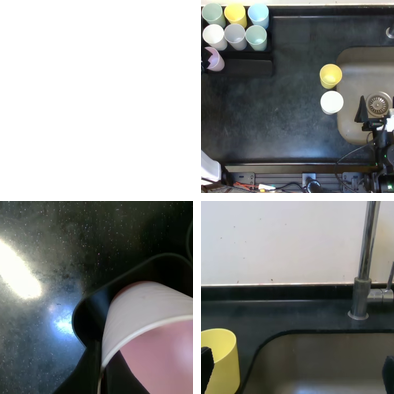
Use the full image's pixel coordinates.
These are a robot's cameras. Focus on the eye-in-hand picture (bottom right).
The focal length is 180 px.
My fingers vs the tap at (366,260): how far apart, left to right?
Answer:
Right by 0.141 metres
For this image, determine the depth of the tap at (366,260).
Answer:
0.375 metres
